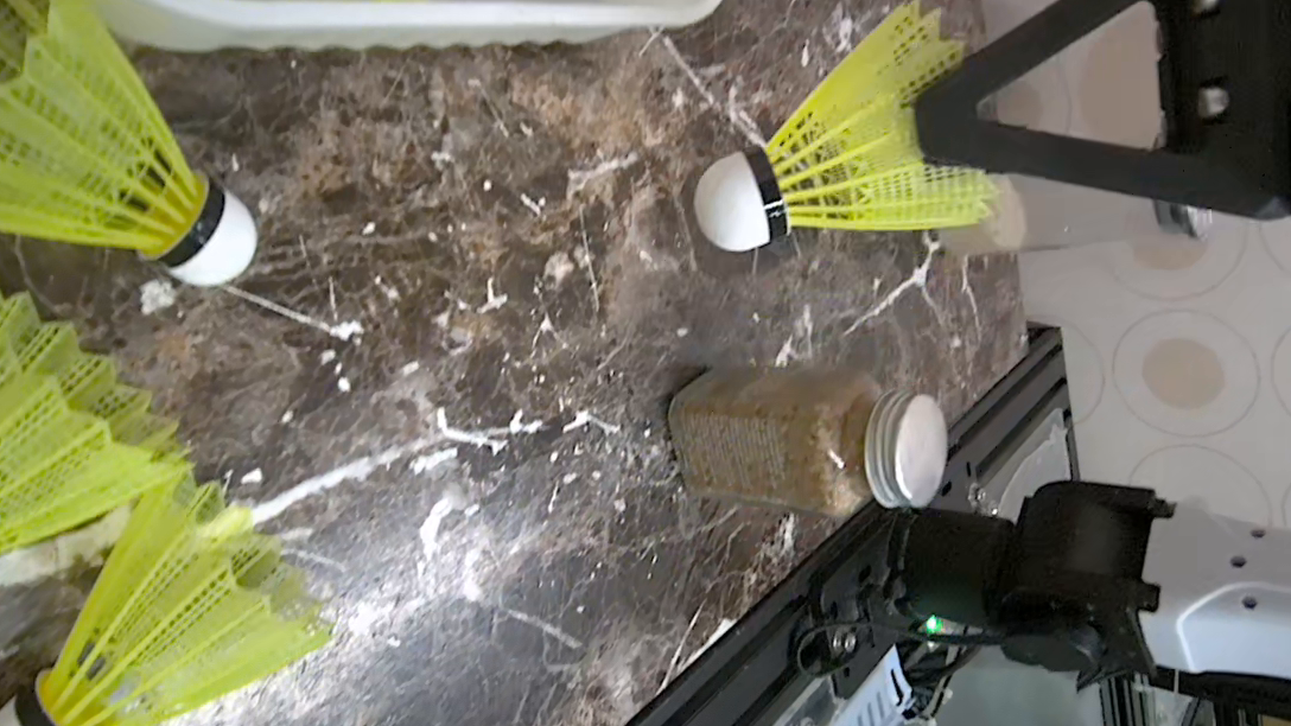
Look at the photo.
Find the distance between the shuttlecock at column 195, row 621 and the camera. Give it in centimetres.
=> 19.3
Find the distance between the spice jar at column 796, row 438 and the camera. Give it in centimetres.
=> 32.1
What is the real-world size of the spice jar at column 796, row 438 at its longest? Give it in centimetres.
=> 11.9
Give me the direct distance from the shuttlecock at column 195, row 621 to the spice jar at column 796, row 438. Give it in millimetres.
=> 213
